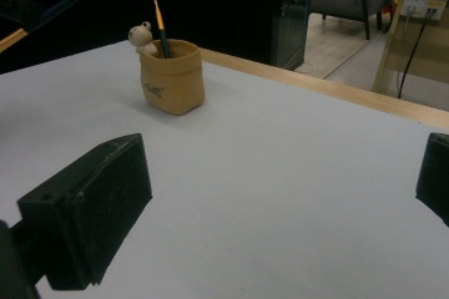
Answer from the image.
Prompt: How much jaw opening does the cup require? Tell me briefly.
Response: About 0.078 meters.

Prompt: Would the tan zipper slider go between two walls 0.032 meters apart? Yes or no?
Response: I don't see the tan zipper slider anywhere in the frame.

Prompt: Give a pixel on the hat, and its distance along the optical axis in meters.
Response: I don't see any hat in this image.

